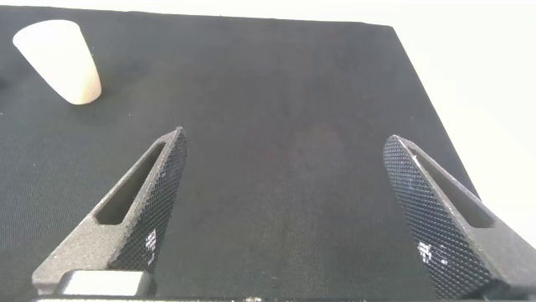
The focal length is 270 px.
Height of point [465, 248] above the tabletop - 212 millimetres
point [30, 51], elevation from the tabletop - 94 millimetres
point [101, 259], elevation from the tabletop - 214 millimetres
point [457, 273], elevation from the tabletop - 205 millimetres
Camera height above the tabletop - 289 millimetres
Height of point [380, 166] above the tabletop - 0 millimetres
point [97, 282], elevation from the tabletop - 216 millimetres
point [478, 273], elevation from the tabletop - 213 millimetres
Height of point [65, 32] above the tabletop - 97 millimetres
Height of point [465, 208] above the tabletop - 210 millimetres
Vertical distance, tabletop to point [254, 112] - 0 millimetres
